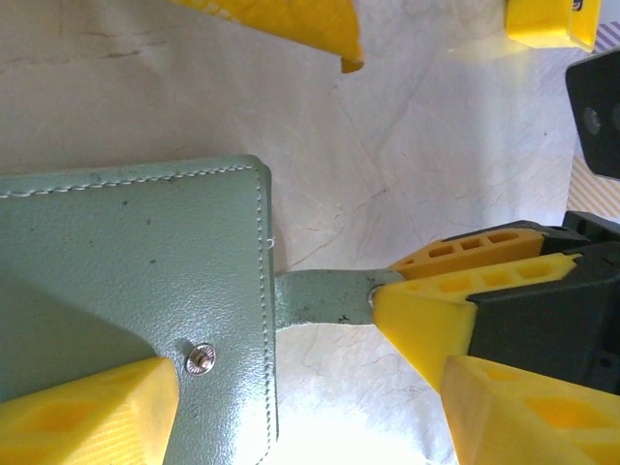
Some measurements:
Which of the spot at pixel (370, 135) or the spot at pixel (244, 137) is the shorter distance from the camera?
the spot at pixel (244, 137)
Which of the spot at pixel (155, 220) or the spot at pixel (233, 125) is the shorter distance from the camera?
the spot at pixel (155, 220)
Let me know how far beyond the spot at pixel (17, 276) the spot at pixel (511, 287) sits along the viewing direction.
3.8 centimetres
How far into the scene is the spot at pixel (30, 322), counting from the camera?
7.4 centimetres
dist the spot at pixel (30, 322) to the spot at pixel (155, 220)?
3.2 centimetres
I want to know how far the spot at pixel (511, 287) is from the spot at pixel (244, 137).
9.2 centimetres
